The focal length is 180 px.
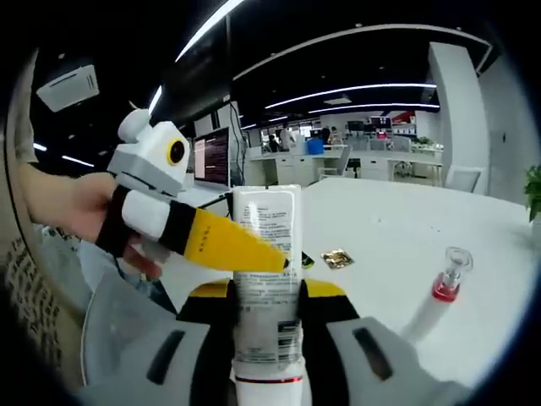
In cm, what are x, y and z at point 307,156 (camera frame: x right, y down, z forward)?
(60.5, -71.5, 272.7)

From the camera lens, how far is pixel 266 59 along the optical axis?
253.0cm

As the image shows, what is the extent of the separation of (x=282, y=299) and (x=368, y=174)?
2.473 meters

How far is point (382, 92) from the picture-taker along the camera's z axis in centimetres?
388.4

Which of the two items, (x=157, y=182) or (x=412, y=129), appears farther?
(x=412, y=129)

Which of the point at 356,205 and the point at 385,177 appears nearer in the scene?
the point at 356,205

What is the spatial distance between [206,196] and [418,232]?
74.8 cm

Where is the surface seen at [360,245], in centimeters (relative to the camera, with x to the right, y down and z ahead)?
(24.7, 11.9, 42.6)

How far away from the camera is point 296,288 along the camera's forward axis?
0.100 metres

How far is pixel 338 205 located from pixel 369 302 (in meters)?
0.512

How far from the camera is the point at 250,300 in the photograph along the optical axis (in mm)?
95

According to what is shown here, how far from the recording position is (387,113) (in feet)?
14.314

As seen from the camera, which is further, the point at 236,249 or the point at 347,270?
the point at 347,270

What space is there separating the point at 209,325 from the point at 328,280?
0.338m

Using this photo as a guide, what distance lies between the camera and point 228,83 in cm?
41.7

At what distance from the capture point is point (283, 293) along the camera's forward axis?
98mm

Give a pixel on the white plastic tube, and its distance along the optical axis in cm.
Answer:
[266,280], 10.1 cm

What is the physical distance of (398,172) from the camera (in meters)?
3.630
